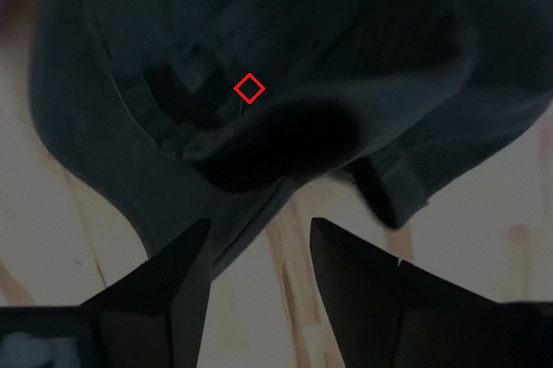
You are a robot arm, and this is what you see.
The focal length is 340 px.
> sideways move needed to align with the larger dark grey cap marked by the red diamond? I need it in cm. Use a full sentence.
For the fingers to line up with the larger dark grey cap marked by the red diamond, the hand should shift 0.3 cm left.
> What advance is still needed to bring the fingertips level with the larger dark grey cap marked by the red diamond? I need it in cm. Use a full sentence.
The gripper's remaining advance to be level with the larger dark grey cap marked by the red diamond is 11.4 cm.
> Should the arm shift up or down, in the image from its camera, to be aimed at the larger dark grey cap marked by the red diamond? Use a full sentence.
In image space, the end effector points at the larger dark grey cap marked by the red diamond after moving up.
